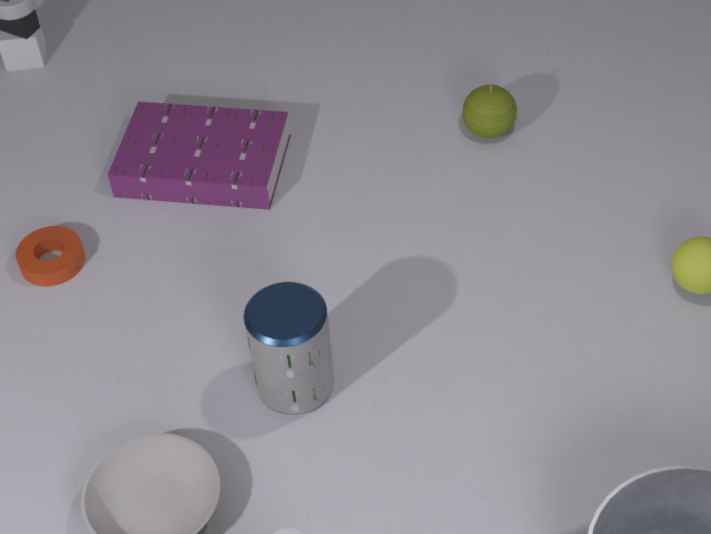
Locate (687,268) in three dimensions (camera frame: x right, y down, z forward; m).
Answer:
(0.320, 0.001, 1.156)

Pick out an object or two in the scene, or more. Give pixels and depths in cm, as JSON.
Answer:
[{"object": "book", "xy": [201, 155], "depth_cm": 130.6}, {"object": "block", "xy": [23, 51], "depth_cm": 145.5}]

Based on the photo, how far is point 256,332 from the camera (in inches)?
41.00

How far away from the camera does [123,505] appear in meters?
1.05

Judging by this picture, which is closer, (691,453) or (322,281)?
(691,453)

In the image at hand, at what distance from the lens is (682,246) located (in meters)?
1.17

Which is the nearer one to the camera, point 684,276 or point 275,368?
point 275,368

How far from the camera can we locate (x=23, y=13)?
4.671 feet

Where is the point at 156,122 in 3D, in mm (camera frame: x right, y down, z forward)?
(-223, -162, 1345)

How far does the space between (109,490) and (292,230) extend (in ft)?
1.15

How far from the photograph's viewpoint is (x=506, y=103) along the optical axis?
1316 millimetres

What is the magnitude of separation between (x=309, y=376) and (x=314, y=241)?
0.733 feet

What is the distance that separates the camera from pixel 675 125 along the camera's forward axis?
135.5 cm

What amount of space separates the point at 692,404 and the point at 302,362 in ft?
1.19

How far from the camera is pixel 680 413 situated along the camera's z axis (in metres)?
1.10

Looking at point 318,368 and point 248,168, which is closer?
point 318,368

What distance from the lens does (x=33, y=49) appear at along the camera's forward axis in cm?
145.5

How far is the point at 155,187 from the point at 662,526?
63.2 centimetres
